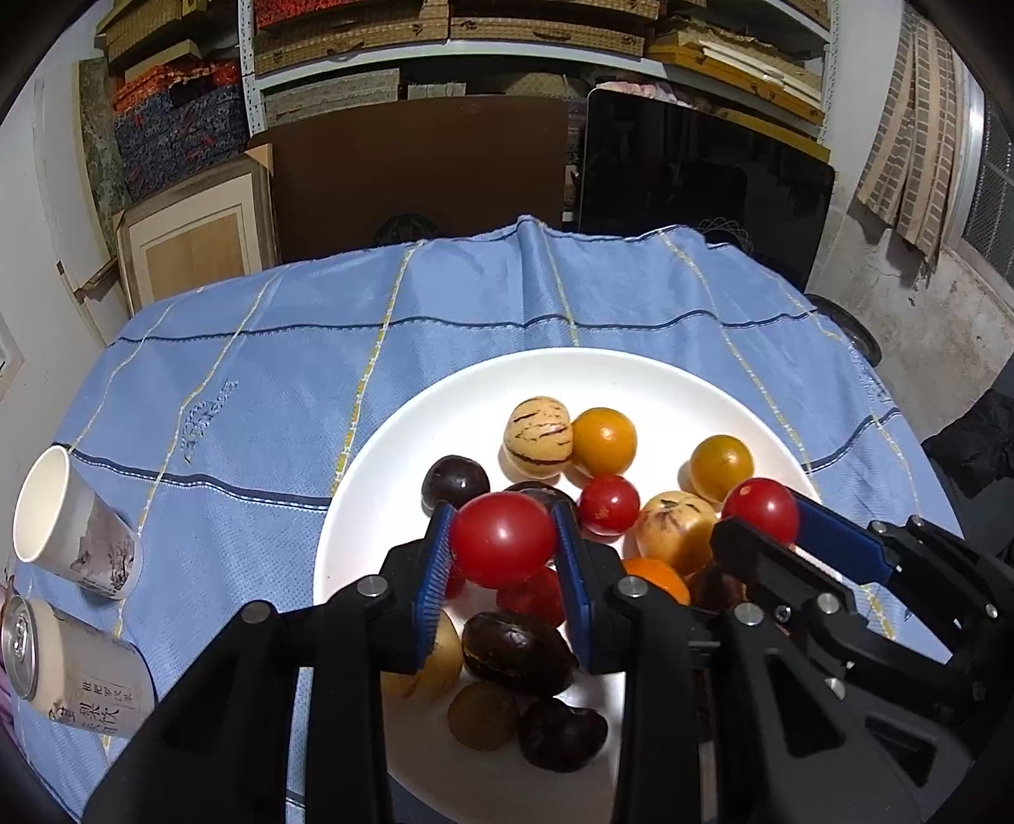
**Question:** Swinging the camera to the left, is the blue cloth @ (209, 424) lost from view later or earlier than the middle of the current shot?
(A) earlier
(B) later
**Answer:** (B)

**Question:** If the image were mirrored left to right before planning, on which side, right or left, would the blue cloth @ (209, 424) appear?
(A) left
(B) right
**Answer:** (B)

